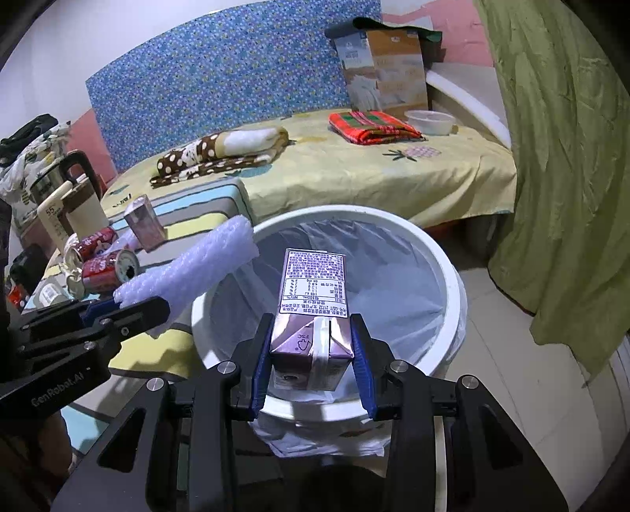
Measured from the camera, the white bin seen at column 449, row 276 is eighteen centimetres away.
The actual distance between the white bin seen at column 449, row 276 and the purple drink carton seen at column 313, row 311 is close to fourteen centimetres.
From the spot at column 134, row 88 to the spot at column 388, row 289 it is one hundred seventy-four centimetres.
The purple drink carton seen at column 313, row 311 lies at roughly eleven centimetres from the camera.
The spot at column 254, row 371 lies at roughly eight centimetres from the camera.
